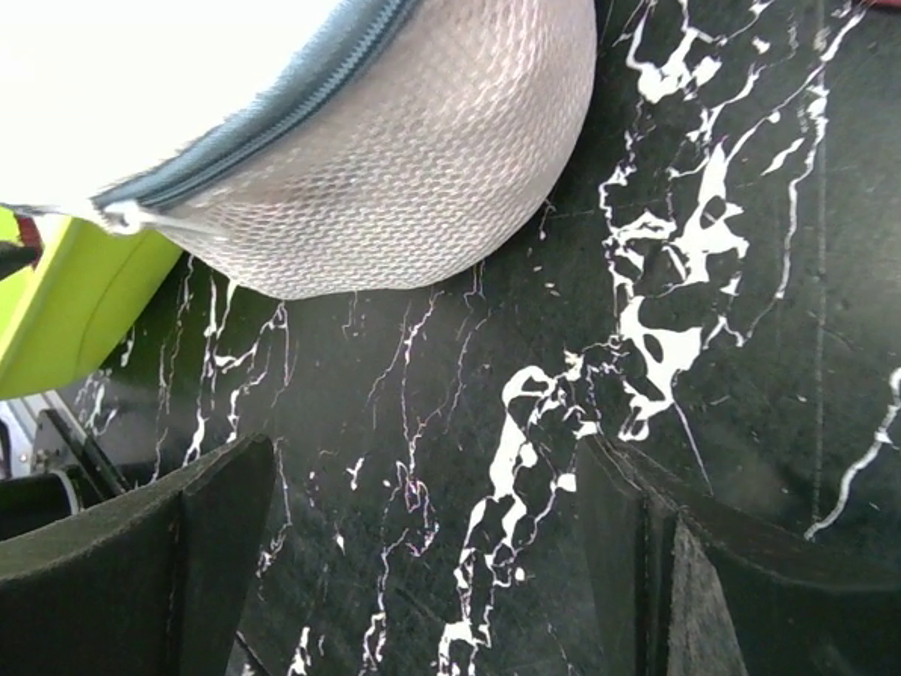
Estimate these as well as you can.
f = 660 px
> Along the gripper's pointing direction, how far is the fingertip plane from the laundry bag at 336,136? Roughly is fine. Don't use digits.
Thirty-four millimetres
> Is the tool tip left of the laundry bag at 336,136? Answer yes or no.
No
